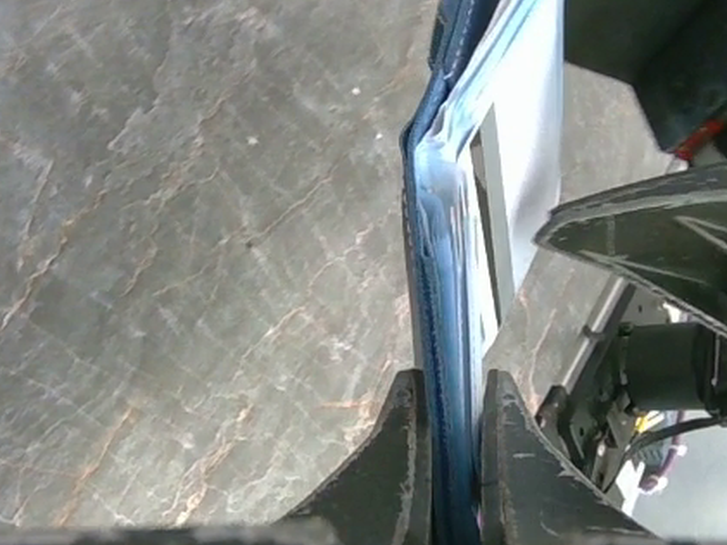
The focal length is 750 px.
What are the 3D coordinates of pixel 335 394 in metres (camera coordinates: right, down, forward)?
(-0.011, 0.052, 0.323)

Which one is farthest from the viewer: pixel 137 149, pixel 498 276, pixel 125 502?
pixel 137 149

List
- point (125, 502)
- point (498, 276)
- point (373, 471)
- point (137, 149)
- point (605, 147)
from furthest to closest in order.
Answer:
point (605, 147) → point (137, 149) → point (125, 502) → point (498, 276) → point (373, 471)

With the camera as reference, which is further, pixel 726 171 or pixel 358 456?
pixel 726 171

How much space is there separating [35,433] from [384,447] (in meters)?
0.17

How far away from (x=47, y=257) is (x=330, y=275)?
120 millimetres

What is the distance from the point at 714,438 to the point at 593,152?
1.057ft

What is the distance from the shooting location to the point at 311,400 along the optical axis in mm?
312

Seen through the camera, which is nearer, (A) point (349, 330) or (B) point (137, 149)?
(B) point (137, 149)

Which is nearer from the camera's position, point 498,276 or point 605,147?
point 498,276

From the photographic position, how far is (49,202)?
0.25m

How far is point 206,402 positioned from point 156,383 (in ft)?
0.07

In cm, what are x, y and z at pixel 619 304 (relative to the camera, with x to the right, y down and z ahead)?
(19.0, 2.4, 53.5)

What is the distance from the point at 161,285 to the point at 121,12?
0.313 feet

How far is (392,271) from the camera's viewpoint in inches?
14.22

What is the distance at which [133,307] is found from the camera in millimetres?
262

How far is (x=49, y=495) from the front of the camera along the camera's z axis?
0.23m

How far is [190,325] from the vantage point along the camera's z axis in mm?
277

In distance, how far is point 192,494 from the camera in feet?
0.88

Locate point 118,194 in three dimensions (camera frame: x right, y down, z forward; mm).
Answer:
(-81, -26, 264)

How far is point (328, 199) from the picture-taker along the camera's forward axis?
1.103 feet

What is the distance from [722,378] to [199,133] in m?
0.34

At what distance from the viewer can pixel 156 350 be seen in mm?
266
